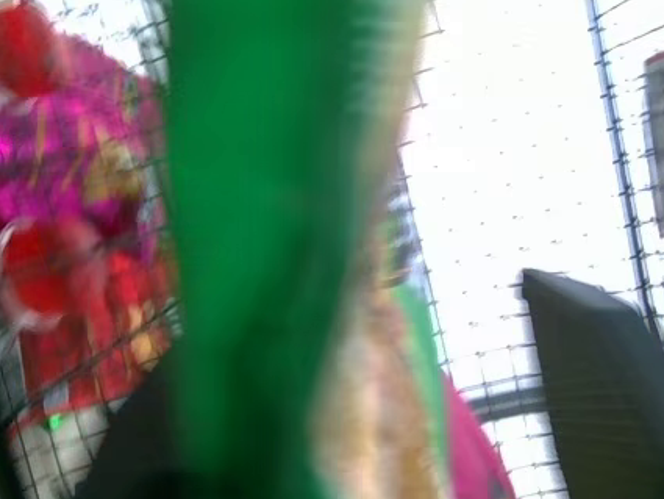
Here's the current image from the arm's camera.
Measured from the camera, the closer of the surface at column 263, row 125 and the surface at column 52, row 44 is the surface at column 263, row 125.
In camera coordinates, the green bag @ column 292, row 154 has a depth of 2.1 inches.
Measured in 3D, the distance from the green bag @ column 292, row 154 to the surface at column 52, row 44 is 7.3 inches.
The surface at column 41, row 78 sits 7.9 inches from the camera.
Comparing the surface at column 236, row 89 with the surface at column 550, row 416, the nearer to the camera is the surface at column 236, row 89.
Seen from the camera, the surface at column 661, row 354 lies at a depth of 2.7 inches.
